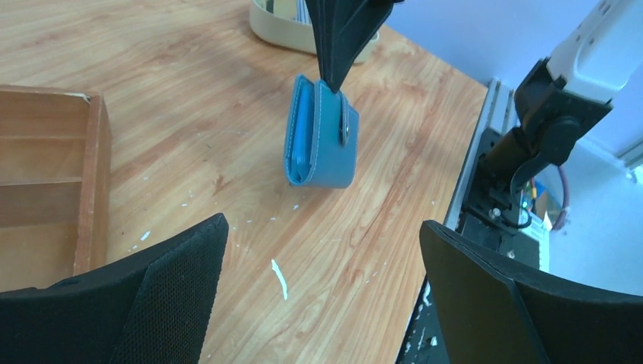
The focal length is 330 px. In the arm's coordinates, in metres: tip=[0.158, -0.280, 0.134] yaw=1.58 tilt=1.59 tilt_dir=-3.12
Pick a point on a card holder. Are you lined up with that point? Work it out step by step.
Card holder: at (320, 148)
Where the gripper would land if lowered straight down: (273, 318)
Error right in the image ≈ 0.002 m
Error up in the image ≈ 0.080 m
Image right, in the arm's axes = (cos(yaw), sin(yaw)) = (cos(1.58), sin(1.58)) = (-0.009, 1.000)
Image up, in the arm's axes = (-sin(yaw), cos(yaw)) = (-1.000, -0.009)
Move = error right × image right + error up × image up = 0.002 × (-0.009, 1.000) + 0.080 × (-1.000, -0.009) = (-0.080, 0.001) m
Target = tip + move = (0.158, -0.280) + (-0.080, 0.001) = (0.078, -0.279) m
Distance to move = √((-0.080)² + 0.001²) = 0.080 m
Lined up (within 0.02 m)? 0.080 ≥ 0.02, so no
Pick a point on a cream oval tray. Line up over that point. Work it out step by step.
Cream oval tray: at (284, 32)
Where the gripper would land if lowered straight down: (273, 318)
Error right in the image ≈ -0.040 m (measured in the arm's xy plane; from this camera angle, the point appears right of the landing spot)
Error up in the image ≈ 0.356 m
Image right, in the arm's axes = (cos(yaw), sin(yaw)) = (cos(1.58), sin(1.58)) = (-0.009, 1.000)
Image up, in the arm's axes = (-sin(yaw), cos(yaw)) = (-1.000, -0.009)
Move = error right × image right + error up × image up = -0.040 × (-0.009, 1.000) + 0.356 × (-1.000, -0.009) = (-0.356, -0.043) m
Target = tip + move = (0.158, -0.280) + (-0.356, -0.043) = (-0.198, -0.323) m
Distance to move = √((-0.356)² + (-0.043)²) = 0.359 m
Lined up before the move (within 0.02 m)? 0.359 ≥ 0.02, so no
